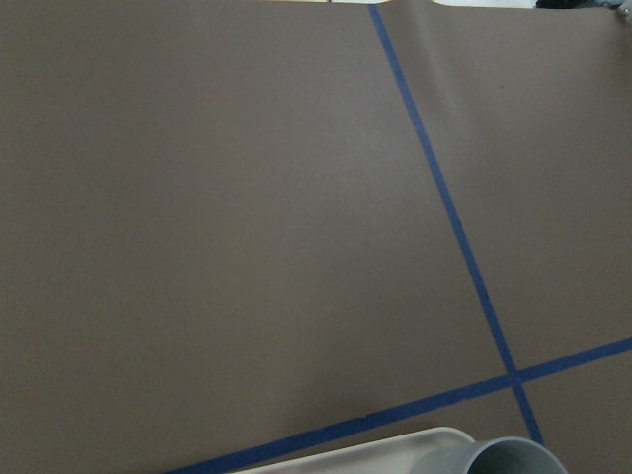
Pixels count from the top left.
Query: What is the depth value of the spot at (58, 385)?
[A] 28.4 centimeters
[B] 6.3 centimeters
[C] 60.2 centimeters
[D] 13.4 centimeters
Result: A
Query: the depth at the spot at (373, 382)?
[A] 47.6 centimeters
[B] 33.5 centimeters
Result: B
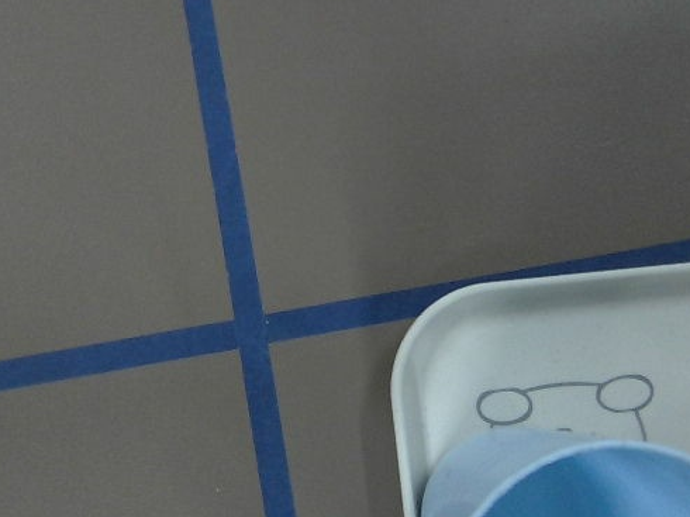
Query: What is the depth value of the spot at (425, 257)?
[A] 51.9 centimeters
[B] 34.1 centimeters
[C] 79.0 centimeters
[D] 22.4 centimeters
Result: D
Query: the depth at the spot at (128, 151)?
[A] 22.2 centimeters
[B] 3.4 centimeters
[C] 6.3 centimeters
[D] 11.8 centimeters
Result: A
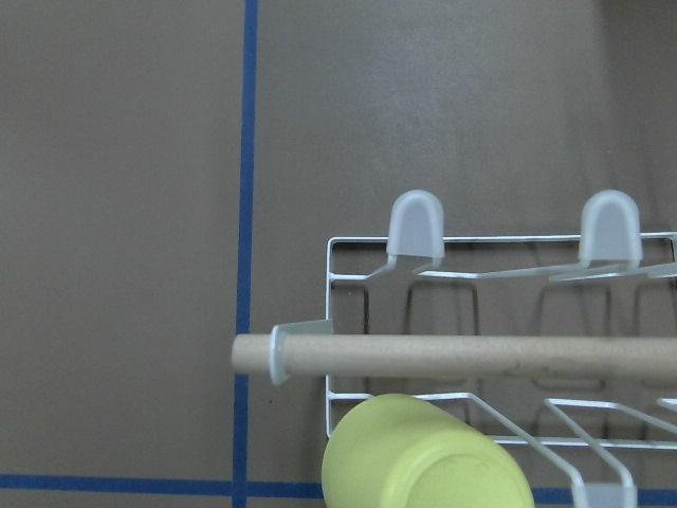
Query: What is the depth value of the spot at (553, 67)?
[A] 63.0 centimeters
[B] 34.4 centimeters
Result: B
Query: the depth at the spot at (475, 320)?
[A] 51.0 centimeters
[B] 13.1 centimeters
[C] 32.4 centimeters
[D] 20.6 centimeters
Result: C
